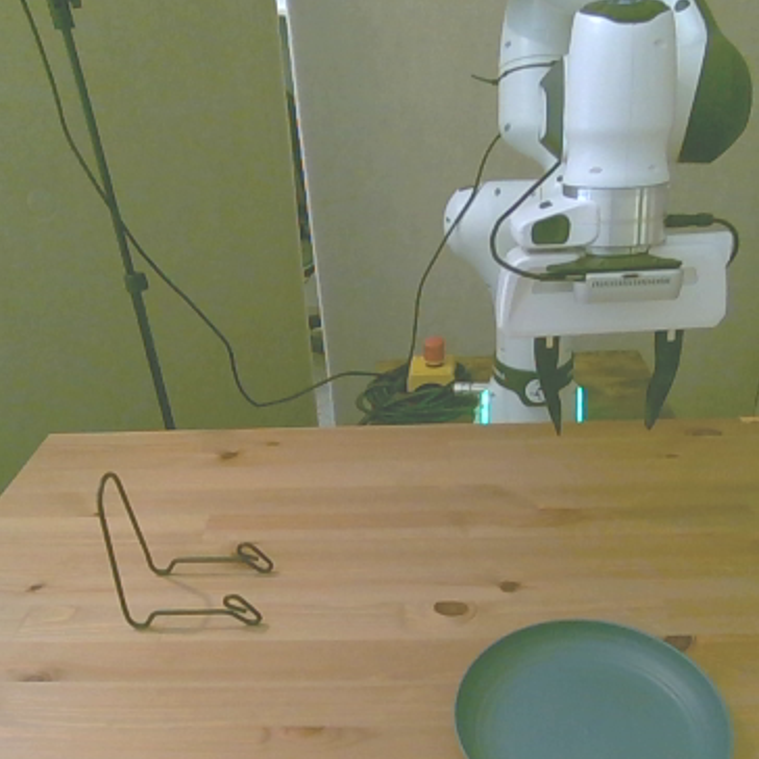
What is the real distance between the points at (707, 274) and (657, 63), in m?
0.173
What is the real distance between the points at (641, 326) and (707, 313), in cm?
5.7
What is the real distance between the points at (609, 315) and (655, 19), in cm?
22.2
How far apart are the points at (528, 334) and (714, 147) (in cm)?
22.6
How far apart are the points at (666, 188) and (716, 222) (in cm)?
6.4
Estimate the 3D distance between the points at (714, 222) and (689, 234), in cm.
2.1
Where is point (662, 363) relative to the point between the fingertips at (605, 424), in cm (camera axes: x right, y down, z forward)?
4.1, -5.1, -3.9
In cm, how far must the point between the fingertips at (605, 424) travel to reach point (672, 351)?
9.0
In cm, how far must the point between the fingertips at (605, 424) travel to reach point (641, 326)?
10.3
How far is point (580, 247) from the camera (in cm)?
66.0
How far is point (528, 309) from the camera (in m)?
0.702
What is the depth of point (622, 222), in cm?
64.3
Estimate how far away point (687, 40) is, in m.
0.704
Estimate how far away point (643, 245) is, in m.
0.654
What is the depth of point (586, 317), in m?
0.705
